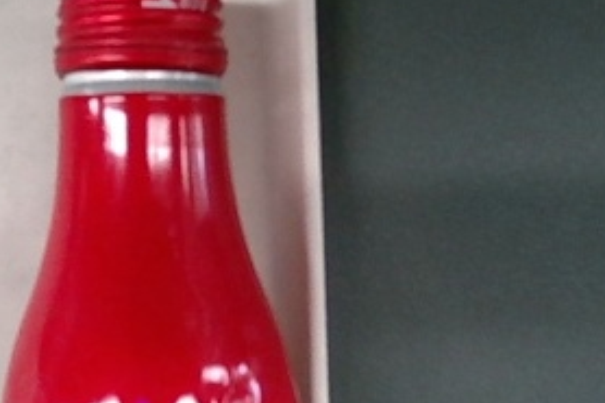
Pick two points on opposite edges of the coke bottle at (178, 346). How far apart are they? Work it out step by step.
True span ≈ 4.4 cm
Edge pixels: (16, 346), (281, 346)
Span in pixels = 281 − 16 = 265 px
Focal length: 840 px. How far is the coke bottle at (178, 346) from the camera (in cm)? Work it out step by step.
Distance = focal length × true span ÷ span in pixels = 840 × 4.4 ÷ 265 = 13.9 cm
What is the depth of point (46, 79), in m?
0.172
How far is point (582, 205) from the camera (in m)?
0.172
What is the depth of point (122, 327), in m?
0.128
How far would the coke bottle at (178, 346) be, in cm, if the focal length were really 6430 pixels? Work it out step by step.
Distance = focal length × true span ÷ span in pixels = 6430 × 4.4 ÷ 265 = 106.8 cm
